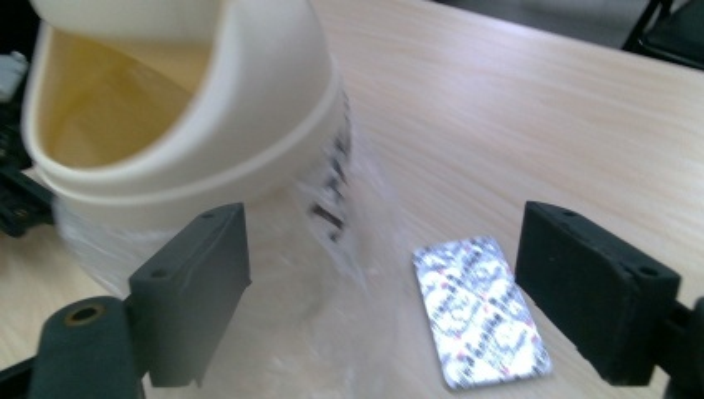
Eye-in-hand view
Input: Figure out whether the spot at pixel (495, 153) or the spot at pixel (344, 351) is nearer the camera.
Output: The spot at pixel (344, 351)
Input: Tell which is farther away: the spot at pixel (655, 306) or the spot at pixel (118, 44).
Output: The spot at pixel (118, 44)
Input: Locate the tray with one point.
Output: I can't see the tray here.
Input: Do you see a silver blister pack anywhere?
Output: Yes
